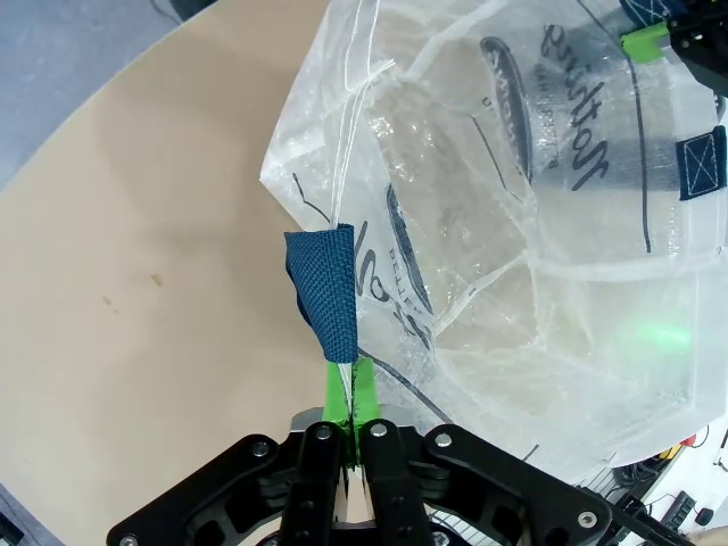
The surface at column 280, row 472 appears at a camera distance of 9.7 centimetres.
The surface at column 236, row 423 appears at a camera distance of 38.9 centimetres.
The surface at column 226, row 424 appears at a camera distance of 38.7 centimetres.
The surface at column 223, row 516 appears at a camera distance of 8.7 centimetres.
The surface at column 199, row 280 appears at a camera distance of 36.5 centimetres.
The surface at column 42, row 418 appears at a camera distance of 33.6 centimetres.
